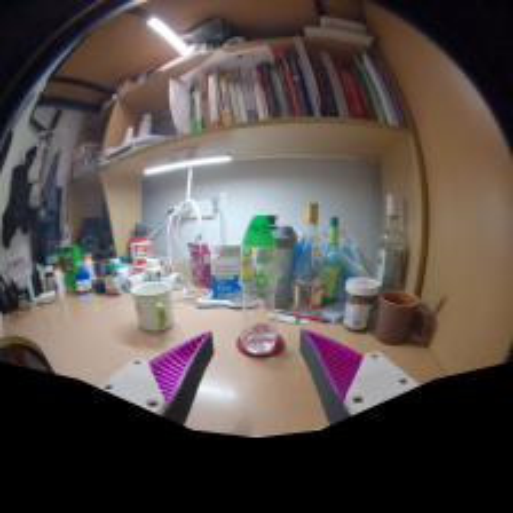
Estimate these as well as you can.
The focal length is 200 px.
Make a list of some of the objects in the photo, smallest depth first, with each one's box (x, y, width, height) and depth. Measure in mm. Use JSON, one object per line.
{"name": "brown mug", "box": [373, 291, 60, 55], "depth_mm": 296}
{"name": "clear plastic bottle", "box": [240, 215, 39, 140], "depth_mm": 299}
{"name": "red round coaster", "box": [236, 334, 50, 23], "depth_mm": 348}
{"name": "white mug", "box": [131, 282, 43, 50], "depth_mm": 354}
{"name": "brown jar with white lid", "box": [344, 277, 36, 53], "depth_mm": 368}
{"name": "clear glass bottle", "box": [376, 195, 32, 96], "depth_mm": 399}
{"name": "book", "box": [208, 71, 14, 55], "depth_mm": 407}
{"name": "book", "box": [218, 71, 16, 55], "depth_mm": 417}
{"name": "liquor bottle with gold cap", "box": [293, 204, 30, 110], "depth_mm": 471}
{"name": "clear glass bottle", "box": [323, 218, 18, 87], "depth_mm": 509}

